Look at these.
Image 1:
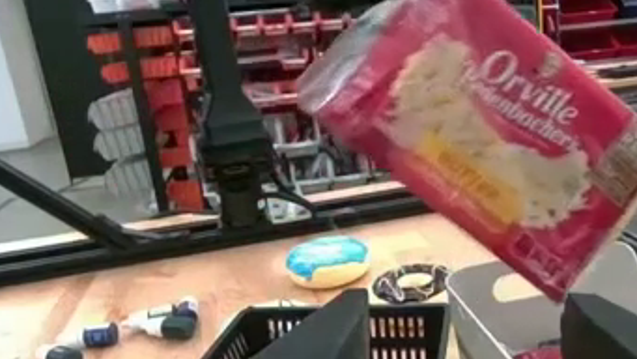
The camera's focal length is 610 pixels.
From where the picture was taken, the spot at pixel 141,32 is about 99 inches away.
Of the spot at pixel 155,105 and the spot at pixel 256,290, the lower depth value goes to the spot at pixel 256,290.
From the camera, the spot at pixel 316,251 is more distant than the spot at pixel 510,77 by 14 inches.
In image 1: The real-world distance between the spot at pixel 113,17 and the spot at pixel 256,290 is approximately 85 inches.
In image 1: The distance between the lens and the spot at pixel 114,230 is 29 inches.
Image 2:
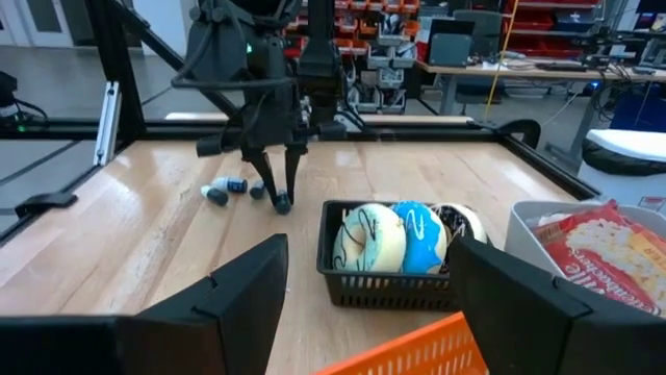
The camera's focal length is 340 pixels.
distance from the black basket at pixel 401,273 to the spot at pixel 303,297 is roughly 4 inches
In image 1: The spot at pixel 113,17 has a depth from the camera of 99 inches.
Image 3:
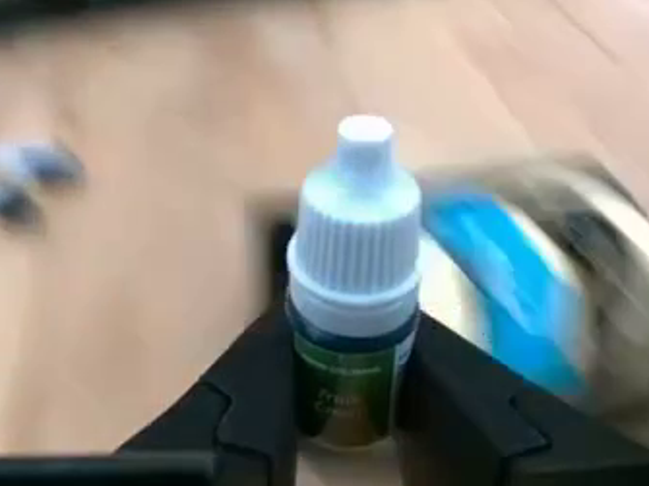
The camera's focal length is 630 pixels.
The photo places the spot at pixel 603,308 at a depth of 8 inches.
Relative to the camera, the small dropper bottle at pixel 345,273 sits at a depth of 3 inches.
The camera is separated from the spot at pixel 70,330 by 11 inches.
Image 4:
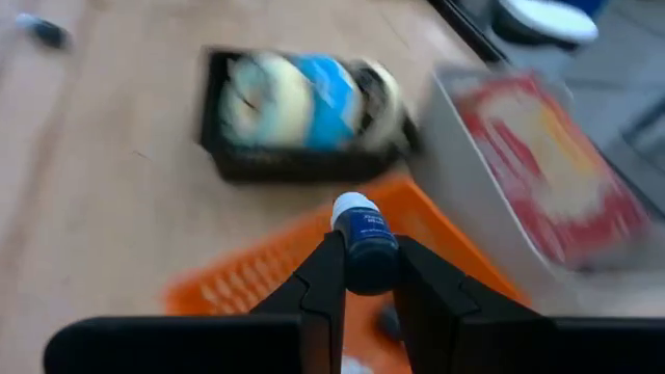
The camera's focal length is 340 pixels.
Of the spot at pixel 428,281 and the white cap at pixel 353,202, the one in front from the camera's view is the spot at pixel 428,281.
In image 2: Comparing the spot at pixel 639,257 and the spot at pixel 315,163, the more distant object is the spot at pixel 315,163.
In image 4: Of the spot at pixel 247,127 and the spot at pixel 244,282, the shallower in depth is the spot at pixel 244,282.
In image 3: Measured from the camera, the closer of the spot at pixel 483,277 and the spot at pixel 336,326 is the spot at pixel 336,326.
